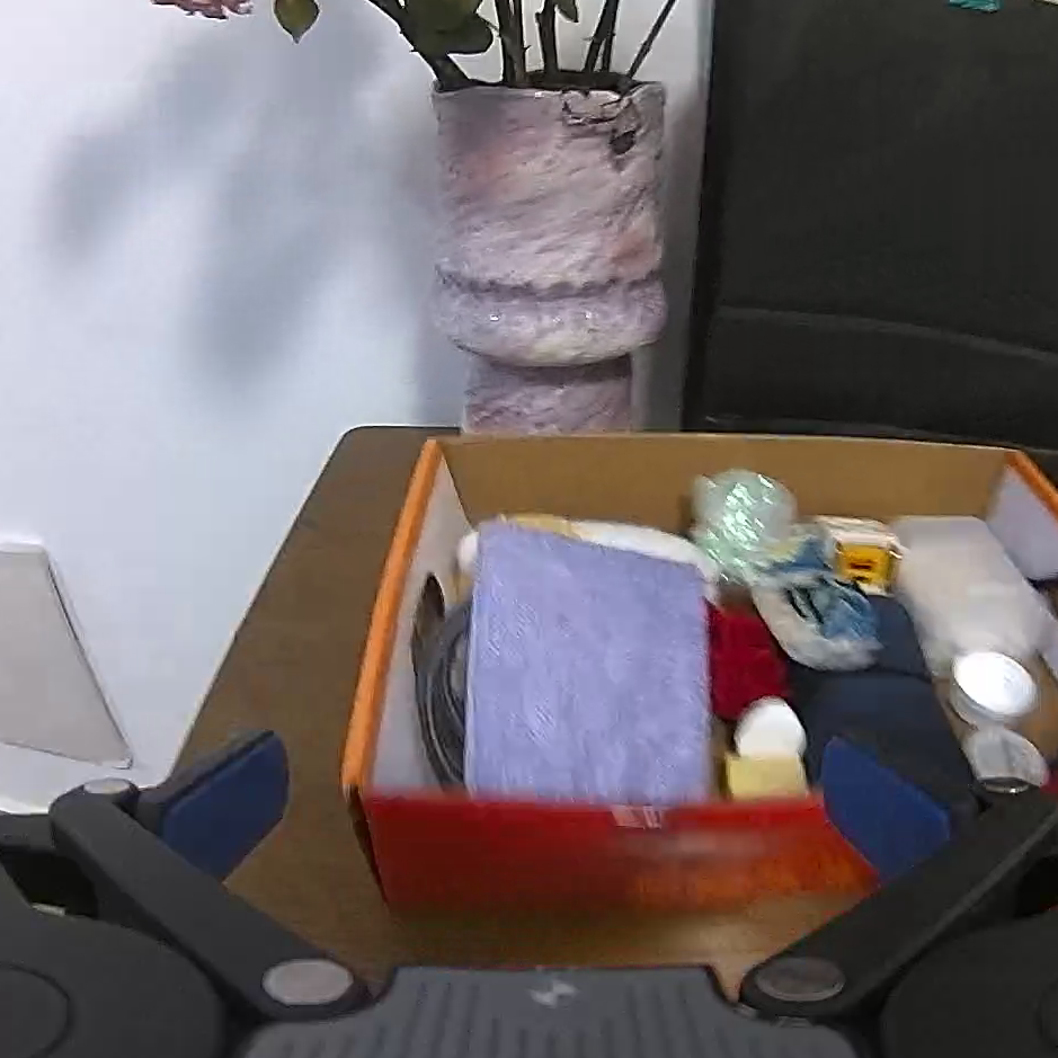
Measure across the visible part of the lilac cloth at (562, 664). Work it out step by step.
Physical size ≈ 9.5 cm
Edge pixels: (467, 660), (709, 671)
Apparent size = √((709 − 467)² + (671 − 660)²) = 242 px
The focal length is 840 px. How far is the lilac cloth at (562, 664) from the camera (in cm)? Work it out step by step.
Distance = focal length × physical size ÷ apparent size = 840 × 9.5 ÷ 242 = 33.0 cm
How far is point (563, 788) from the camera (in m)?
0.29
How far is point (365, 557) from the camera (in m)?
0.45
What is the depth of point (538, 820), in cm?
23.5
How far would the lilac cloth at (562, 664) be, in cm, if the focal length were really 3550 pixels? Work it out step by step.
Distance = focal length × physical size ÷ apparent size = 3550 × 9.5 ÷ 242 = 139.4 cm
